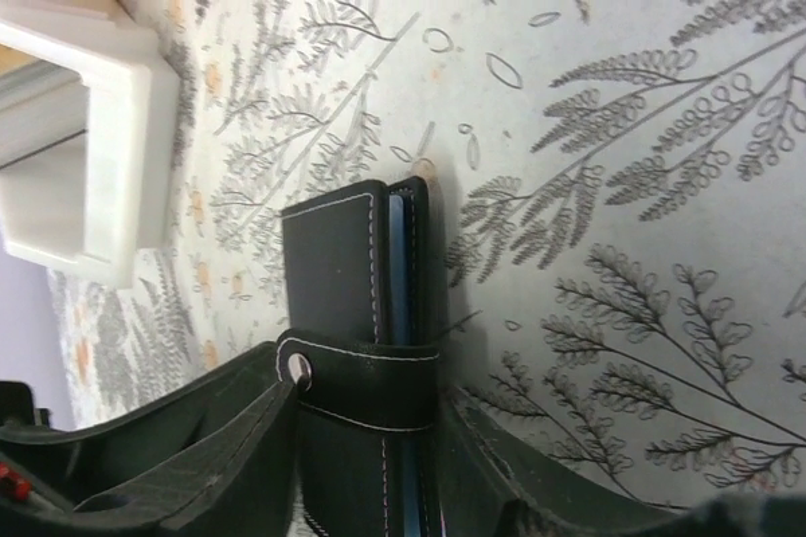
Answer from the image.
Input: i need the depth for the black card holder seen at (368, 396)
I need it in centimeters.
Output: 13.6 cm
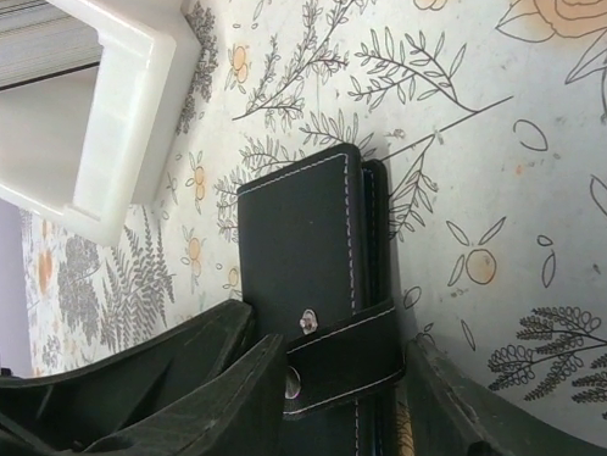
Input: i need the depth for the black wallet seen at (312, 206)
I need it in centimeters.
Output: 16.6 cm
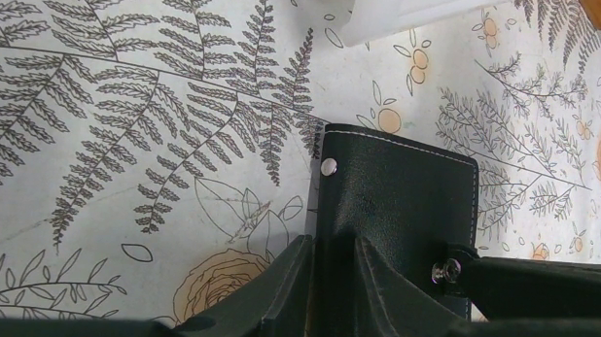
Input: i need the depth for the black card holder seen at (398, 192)
I need it in centimeters.
Output: 16.4 cm
